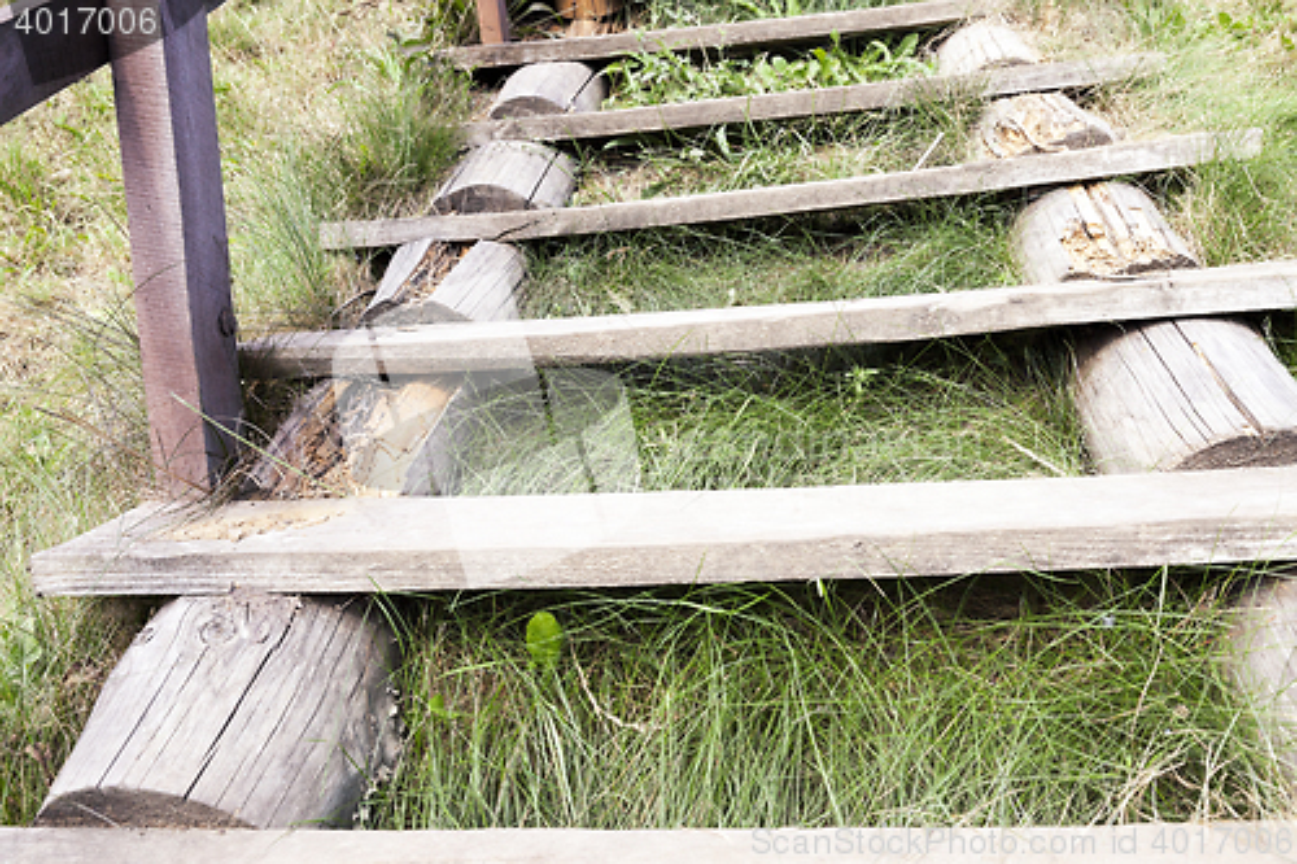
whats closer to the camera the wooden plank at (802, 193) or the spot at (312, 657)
The spot at (312, 657)
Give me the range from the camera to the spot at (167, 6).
34.2 inches
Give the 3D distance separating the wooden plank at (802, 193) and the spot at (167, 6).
29.1 inches
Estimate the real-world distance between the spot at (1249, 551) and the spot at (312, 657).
29.6 inches
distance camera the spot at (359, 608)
33.2 inches
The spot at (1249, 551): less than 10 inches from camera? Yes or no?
No
